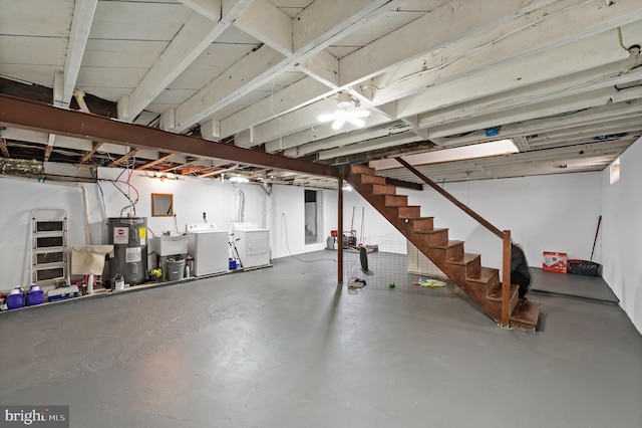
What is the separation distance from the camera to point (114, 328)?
10.5 feet

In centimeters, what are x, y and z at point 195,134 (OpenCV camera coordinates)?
(-142, -90, 303)

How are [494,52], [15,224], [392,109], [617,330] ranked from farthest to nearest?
[15,224] → [617,330] → [392,109] → [494,52]

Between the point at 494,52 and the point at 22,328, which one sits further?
the point at 22,328

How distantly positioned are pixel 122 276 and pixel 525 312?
20.3 ft

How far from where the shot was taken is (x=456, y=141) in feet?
10.7

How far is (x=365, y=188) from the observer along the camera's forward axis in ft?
14.5

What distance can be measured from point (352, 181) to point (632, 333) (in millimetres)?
3806

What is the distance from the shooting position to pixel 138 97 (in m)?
1.97

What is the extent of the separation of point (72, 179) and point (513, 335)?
22.8 ft

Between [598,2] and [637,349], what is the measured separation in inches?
127

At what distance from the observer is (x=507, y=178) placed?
21.7ft

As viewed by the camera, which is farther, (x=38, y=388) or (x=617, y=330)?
(x=617, y=330)

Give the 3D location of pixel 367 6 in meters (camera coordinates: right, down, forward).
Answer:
(0.18, -0.82, 1.06)

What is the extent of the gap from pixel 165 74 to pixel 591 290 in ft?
21.0

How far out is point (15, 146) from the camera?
145 inches

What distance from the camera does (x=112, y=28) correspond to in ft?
4.45

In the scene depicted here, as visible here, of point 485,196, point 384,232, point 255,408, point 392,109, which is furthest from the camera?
point 384,232

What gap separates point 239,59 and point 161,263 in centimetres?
482

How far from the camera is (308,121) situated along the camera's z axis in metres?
2.48

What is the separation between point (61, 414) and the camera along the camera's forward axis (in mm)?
1841

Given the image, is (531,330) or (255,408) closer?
(255,408)

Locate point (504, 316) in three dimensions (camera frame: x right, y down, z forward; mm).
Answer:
(2154, 1210, 3148)
